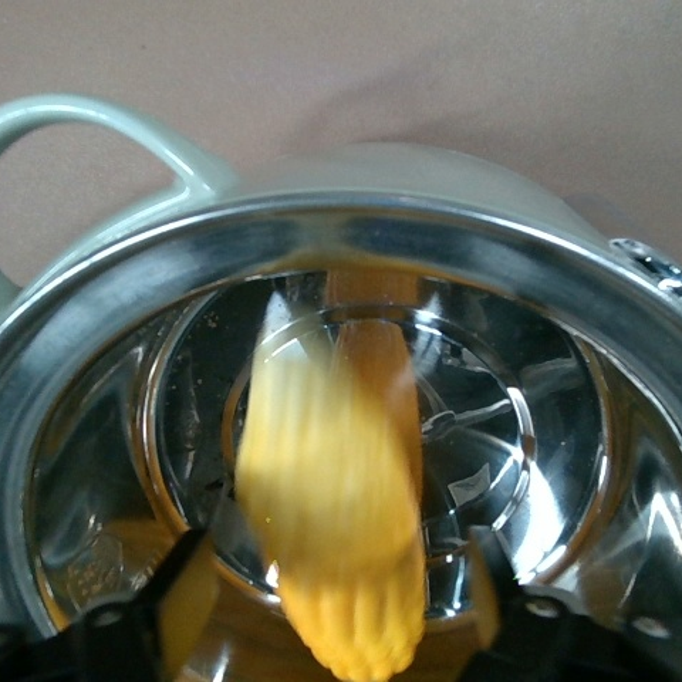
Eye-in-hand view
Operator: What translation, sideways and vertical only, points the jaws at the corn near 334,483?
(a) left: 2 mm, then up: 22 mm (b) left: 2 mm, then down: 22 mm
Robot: (a) left: 2 mm, then up: 22 mm
